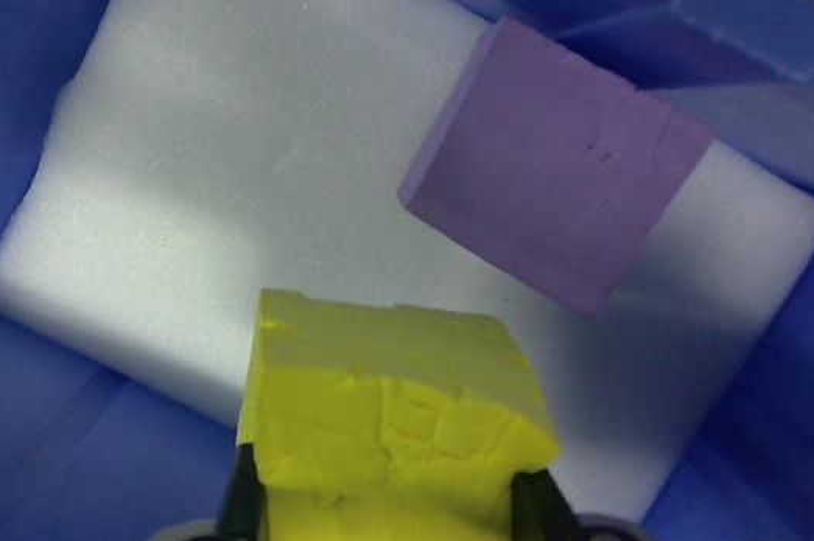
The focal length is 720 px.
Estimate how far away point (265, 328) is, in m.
0.15
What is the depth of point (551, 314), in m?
0.25
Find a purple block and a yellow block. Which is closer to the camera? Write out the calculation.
Purple block: at (556, 170), depth ≈ 18.4 cm
Yellow block: at (392, 442), depth ≈ 13.1 cm
Compare the depths: 13.1 < 18.4
Closer to the camera: yellow block
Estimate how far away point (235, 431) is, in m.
0.27
